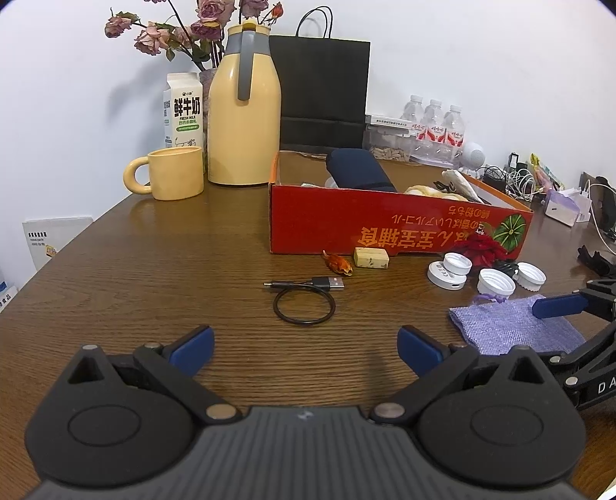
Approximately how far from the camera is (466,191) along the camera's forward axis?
31.7 cm

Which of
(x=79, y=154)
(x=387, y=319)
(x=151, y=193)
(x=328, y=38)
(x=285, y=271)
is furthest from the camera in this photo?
(x=79, y=154)

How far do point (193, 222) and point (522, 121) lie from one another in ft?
3.32

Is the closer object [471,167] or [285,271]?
[285,271]

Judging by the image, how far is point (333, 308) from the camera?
213mm

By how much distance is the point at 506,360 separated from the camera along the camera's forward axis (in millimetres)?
74

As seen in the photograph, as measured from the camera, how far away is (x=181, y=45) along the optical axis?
43.9cm

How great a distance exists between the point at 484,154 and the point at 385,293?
0.71 metres

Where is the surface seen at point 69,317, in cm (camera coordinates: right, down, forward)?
(-19.3, 5.0, 17.2)

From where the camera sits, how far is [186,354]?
0.345 ft

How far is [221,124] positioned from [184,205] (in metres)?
0.16

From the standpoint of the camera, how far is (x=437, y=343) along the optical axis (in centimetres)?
10.5

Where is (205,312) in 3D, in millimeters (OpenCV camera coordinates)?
(-75, 41, 202)

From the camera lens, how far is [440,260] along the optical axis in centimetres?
29.5

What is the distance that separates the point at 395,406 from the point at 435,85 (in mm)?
845

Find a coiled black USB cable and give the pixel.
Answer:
[303, 302]

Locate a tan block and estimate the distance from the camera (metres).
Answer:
(370, 256), 0.267 metres

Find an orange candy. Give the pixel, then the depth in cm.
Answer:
(339, 264), 25.5 cm

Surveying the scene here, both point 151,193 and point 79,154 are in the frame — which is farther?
point 79,154

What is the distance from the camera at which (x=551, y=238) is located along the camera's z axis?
0.41 metres

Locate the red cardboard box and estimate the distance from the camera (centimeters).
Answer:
(385,227), 27.3 centimeters
